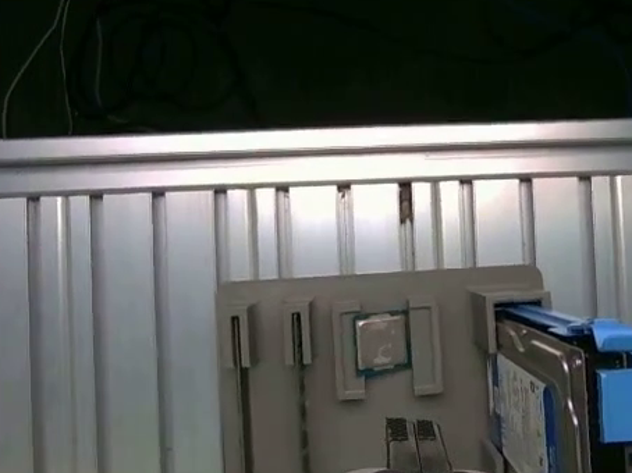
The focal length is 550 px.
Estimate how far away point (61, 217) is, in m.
0.351
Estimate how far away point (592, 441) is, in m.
0.203
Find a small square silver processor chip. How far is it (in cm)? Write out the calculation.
Position in the image: (382, 334)
Endpoints: (380, 313), (383, 369)
Apparent size = √((383 − 380)² + (369 − 313)²) = 56 px
Physical size ≈ 3.4 cm
Distance = focal length × physical size / apparent size = 550 × 3.4 / 56 = 33.4 cm
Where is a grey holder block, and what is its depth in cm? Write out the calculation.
Position in the image: (425, 334)
Endpoints: (423, 298), (428, 393)
Apparent size = √((428 − 423)² + (393 − 298)²) = 95 px
Physical size ≈ 5.9 cm
Distance = focal length × physical size / apparent size = 550 × 5.9 / 95 = 34.2 cm
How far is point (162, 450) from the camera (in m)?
0.349
